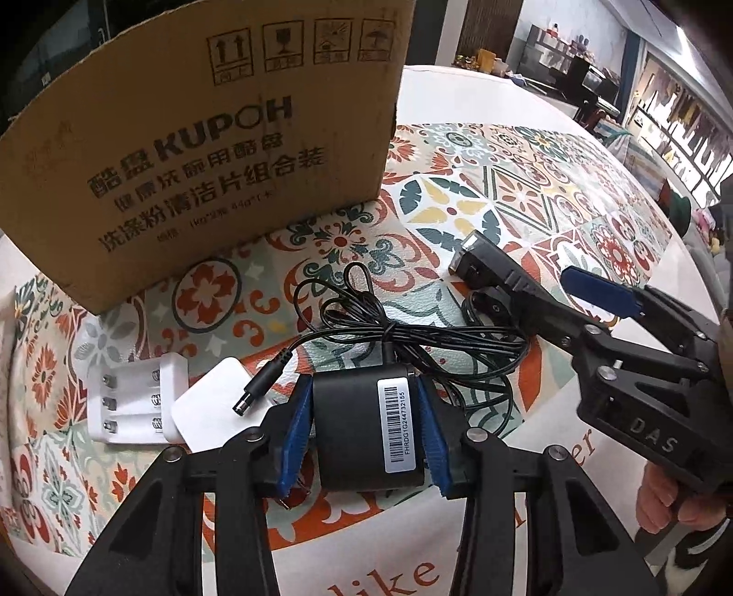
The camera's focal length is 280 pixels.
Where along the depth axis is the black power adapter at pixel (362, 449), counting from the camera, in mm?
93 mm or so.
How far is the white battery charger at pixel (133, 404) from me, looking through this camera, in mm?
111 mm.
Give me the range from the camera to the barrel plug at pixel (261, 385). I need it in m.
Looks like 0.105 m.
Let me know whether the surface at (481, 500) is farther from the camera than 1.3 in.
Yep
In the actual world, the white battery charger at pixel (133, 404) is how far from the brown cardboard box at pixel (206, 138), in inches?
5.5 in
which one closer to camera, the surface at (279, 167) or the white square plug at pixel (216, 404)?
The white square plug at pixel (216, 404) is closest.
